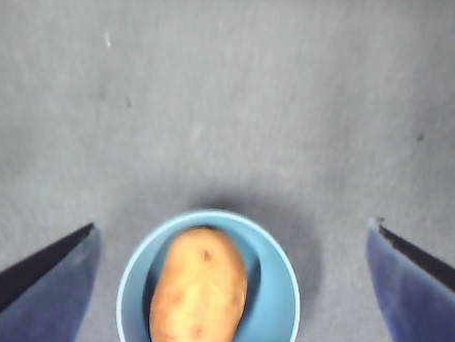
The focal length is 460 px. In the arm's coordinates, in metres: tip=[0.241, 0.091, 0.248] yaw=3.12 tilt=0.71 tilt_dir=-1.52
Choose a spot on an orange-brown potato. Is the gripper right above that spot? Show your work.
Orange-brown potato: at (200, 298)
Spot straight below the gripper: (253, 280)
Offset right in the image ≈ -0.033 m
Offset up in the image ≈ -0.015 m
Image right, in the arm's axes = (cos(yaw), sin(yaw)) = (cos(3.12), sin(3.12)) = (-1.000, 0.022)
Image up, in the arm's axes = (-sin(yaw), cos(yaw)) = (-0.022, -1.000)
Move = offset right * image right + offset up * image up = -0.033 * (-1.000, 0.022) + (-0.015) * (-0.022, -1.000) = (0.033, 0.014) m
New position = tip + move = (0.241, 0.091) + (0.033, 0.014) = (0.274, 0.105) m
Distance to move = sqrt(0.033^2 + 0.014^2) = 0.036 m
Lined up (within 0.02 m)? 0.036 >= 0.02, so no
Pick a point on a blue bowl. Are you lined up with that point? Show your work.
Blue bowl: at (276, 310)
Spot straight below the gripper: (253, 280)
Offset right in the image ≈ 0.016 m
Offset up in the image ≈ -0.022 m
Image right, in the arm's axes = (cos(yaw), sin(yaw)) = (cos(3.12), sin(3.12)) = (-1.000, 0.022)
Image up, in the arm's axes = (-sin(yaw), cos(yaw)) = (-0.022, -1.000)
Move = offset right * image right + offset up * image up = 0.016 * (-1.000, 0.022) + (-0.022) * (-0.022, -1.000) = (-0.016, 0.022) m
New position = tip + move = (0.241, 0.091) + (-0.016, 0.022) = (0.225, 0.113) m
Distance to move = sqrt((-0.016)^2 + 0.022^2) = 0.027 m
Lined up (within 0.02 m)? 0.027 >= 0.02, so no
